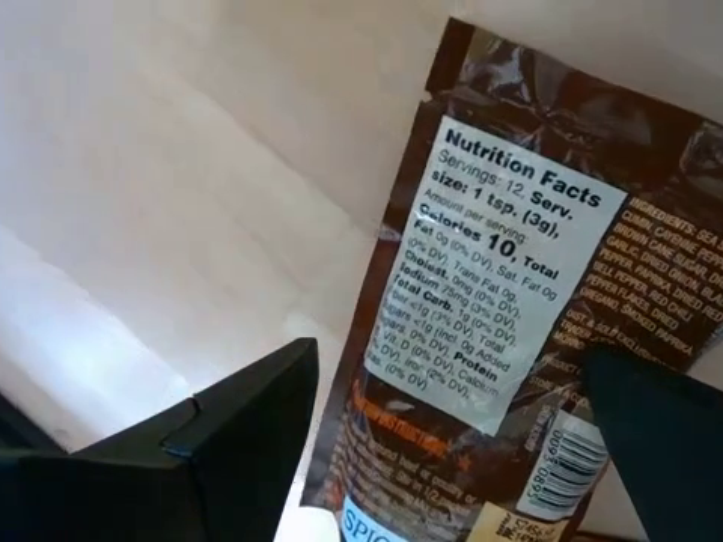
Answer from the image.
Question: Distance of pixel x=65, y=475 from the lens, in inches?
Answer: 1.6 inches

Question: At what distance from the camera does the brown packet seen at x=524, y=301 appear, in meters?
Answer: 0.096 meters

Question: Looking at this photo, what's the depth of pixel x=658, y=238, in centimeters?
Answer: 8.2 centimeters

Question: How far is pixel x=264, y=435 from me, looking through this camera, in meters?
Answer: 0.079 meters

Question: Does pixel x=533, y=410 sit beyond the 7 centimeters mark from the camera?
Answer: Yes

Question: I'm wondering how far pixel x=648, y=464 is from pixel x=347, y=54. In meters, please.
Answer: 0.093 meters

